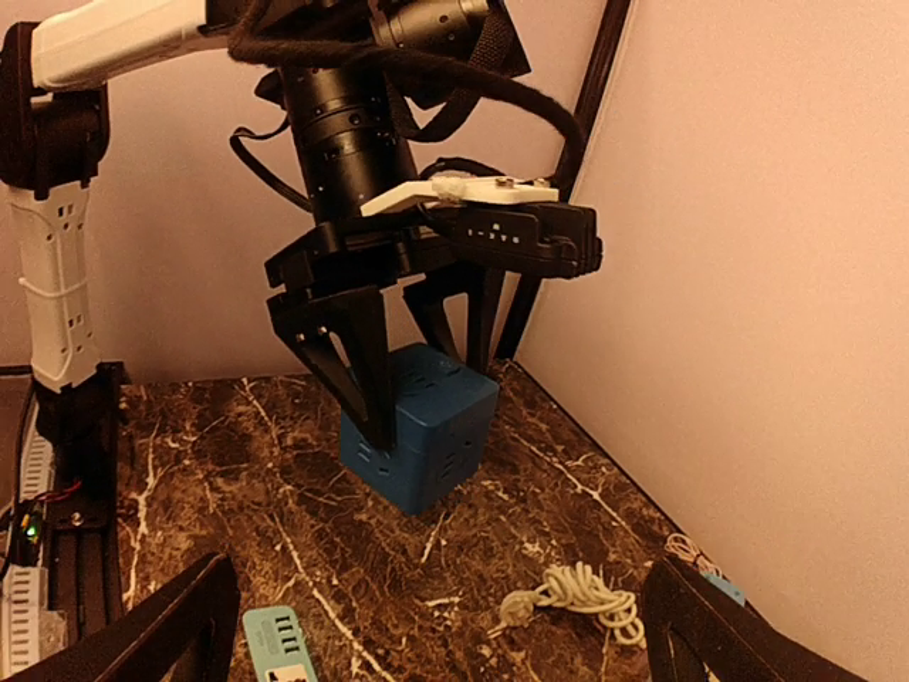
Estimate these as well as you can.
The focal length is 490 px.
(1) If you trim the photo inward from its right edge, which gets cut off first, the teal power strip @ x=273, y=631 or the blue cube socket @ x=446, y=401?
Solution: the blue cube socket
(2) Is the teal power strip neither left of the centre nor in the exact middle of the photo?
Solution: no
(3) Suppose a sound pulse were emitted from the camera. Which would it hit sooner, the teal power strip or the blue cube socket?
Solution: the blue cube socket
